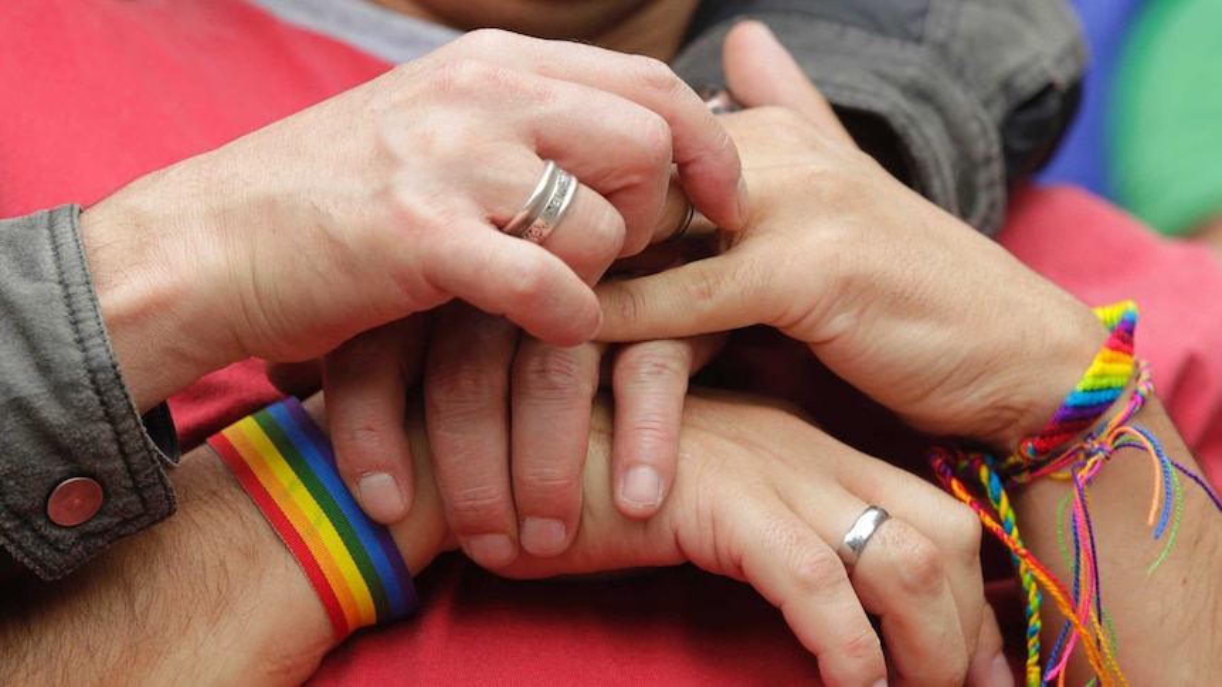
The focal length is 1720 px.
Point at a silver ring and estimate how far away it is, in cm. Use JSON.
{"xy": [543, 206], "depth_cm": 42.9}
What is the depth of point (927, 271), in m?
0.52
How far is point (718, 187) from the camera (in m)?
0.48
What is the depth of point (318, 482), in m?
0.48
